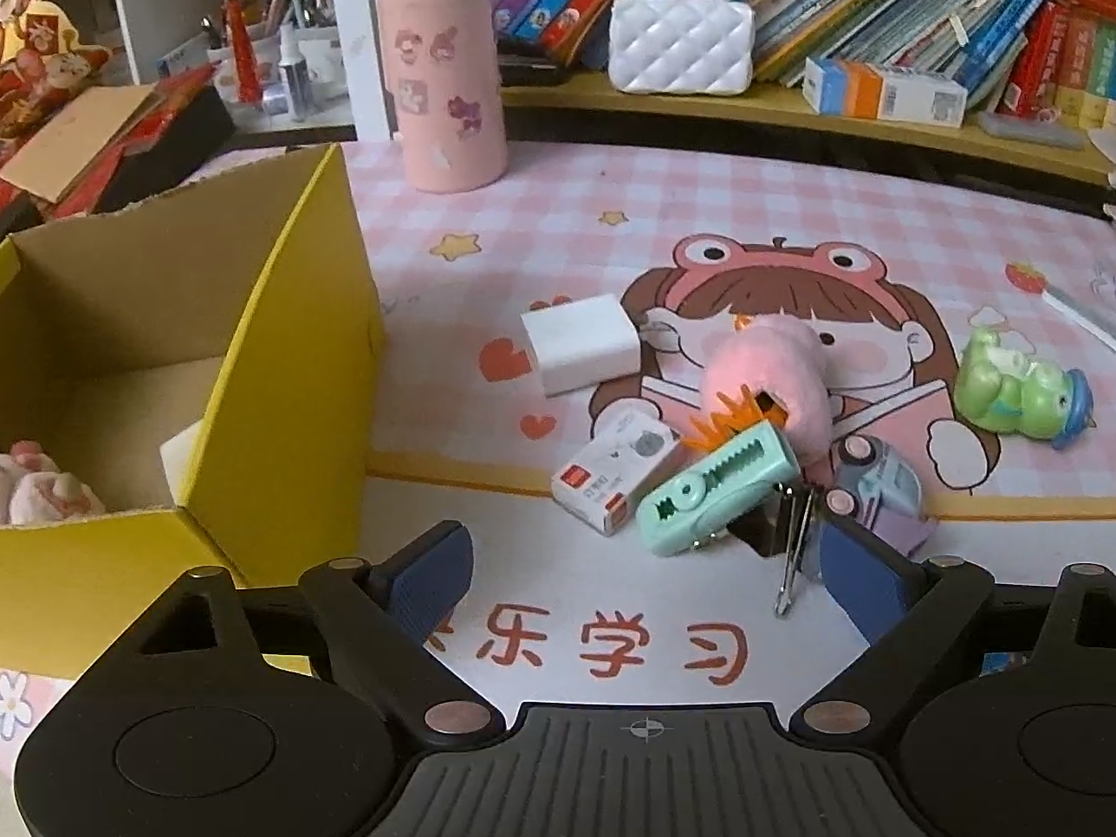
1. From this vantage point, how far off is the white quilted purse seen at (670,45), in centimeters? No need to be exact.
51 centimeters
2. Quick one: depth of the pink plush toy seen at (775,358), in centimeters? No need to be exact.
27 centimeters
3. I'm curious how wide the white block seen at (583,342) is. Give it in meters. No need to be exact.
0.05 meters
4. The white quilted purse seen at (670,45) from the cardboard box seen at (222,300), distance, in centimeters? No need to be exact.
41 centimeters
